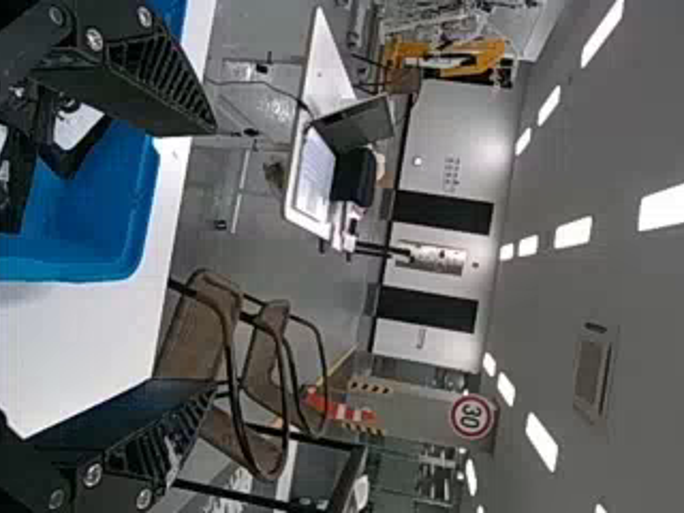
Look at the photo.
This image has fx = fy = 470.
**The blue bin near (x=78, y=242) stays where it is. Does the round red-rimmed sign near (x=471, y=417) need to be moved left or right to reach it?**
left

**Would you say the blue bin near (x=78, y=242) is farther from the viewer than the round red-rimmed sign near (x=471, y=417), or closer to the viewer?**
closer

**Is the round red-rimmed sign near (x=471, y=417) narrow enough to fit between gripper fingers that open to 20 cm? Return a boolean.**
false

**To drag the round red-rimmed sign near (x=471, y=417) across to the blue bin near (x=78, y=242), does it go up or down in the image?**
up

